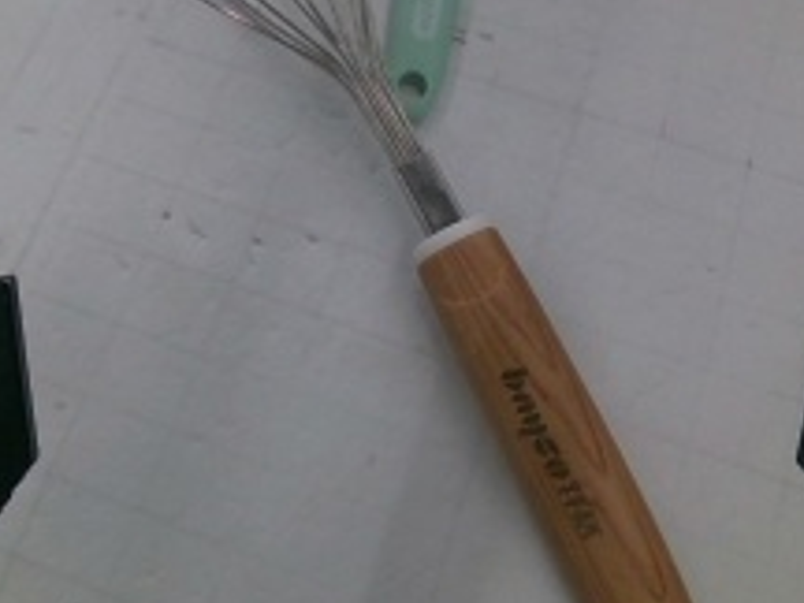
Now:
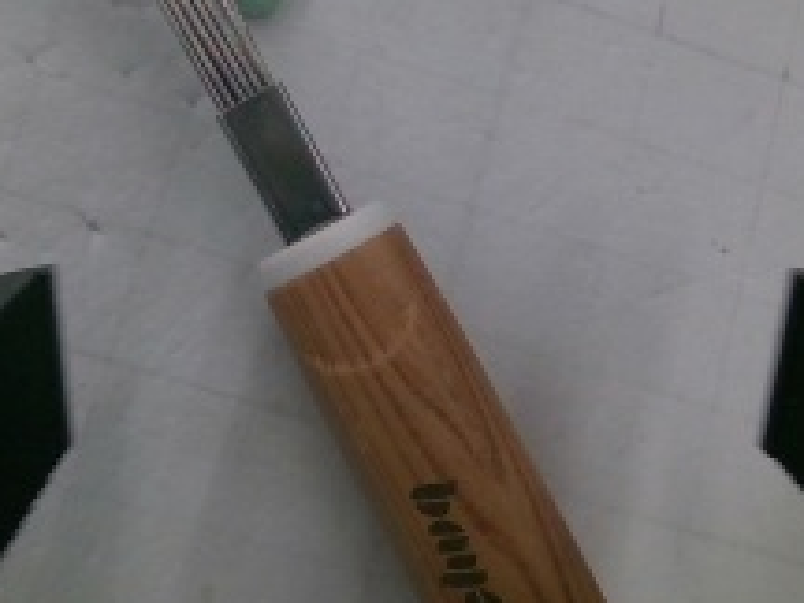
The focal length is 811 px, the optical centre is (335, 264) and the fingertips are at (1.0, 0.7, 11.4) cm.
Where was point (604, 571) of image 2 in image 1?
[629, 455]
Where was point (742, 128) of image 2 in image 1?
[721, 195]
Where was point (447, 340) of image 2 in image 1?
[522, 289]
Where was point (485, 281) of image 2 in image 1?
[550, 280]
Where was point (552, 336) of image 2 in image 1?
[596, 317]
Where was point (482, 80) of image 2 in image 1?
[548, 163]
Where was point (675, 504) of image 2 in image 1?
[681, 430]
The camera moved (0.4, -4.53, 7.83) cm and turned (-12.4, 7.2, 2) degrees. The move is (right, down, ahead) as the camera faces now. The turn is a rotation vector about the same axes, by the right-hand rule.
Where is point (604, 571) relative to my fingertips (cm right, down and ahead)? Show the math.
In image 1: (629, 455)
Lens distortion: small
Without the rotation = (629, 455) rotated by (12.4, -7.2, -2) degrees = (515, 264)
Shift in y = 264 - 571 = -307 px
Pixels from centre = 264 - 264 = 0 px
Depth = (focal length * move down - pixels from centre * move ahead) / shift = (811 * (-4.53) - 0 * 7.83) / (-307) = (-3673.83 - 0) / (-307) = -3673.83 / (-307) = 12.0 cm
Right of the camera = (x - centre x) * depth / focal length = (604 - 335) * 12.0 / 811 = 4.0 cm
Down from the camera = (y - centre y) * depth / focal length = (571 - 264) * 12.0 / 811 = 4.5 cm
Offset = (right, down, depth) - fingertips = (4.0, 4.5, 12.0) - (1.0, 0.7, 11.4) = (3.0, 3.8, 0.6) cm
Is that point where the fingertips would close? no
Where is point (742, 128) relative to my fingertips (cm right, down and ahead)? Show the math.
In image 1: (721, 195)
Lens distortion: small
Without the rotation = (721, 195) rotated by (12.4, -7.2, -2) degrees = (610, 8)
Shift in x = 610 - 742 = -132 px
Pixels from centre = 610 - 335 = 275 px
Depth = (focal length * move right - pixels from centre * move ahead) / shift = (811 * 0.4 - 275 * 7.83) / (-132) = (324.4 - 2153.25) / (-132) = -1828.85 / (-132) = 13.9 cm
Right of the camera = (x - centre x) * depth / focal length = (742 - 335) * 13.9 / 811 = 7.0 cm
Down from the camera = (y - centre y) * depth / focal length = (128 - 264) * 13.9 / 811 = -2.3 cm
Offset = (right, down, depth) - fingertips = (7.0, -2.3, 13.9) - (1.0, 0.7, 11.4) = (6.0, -3.0, 2.5) cm
Is that point where the fingertips would close? no
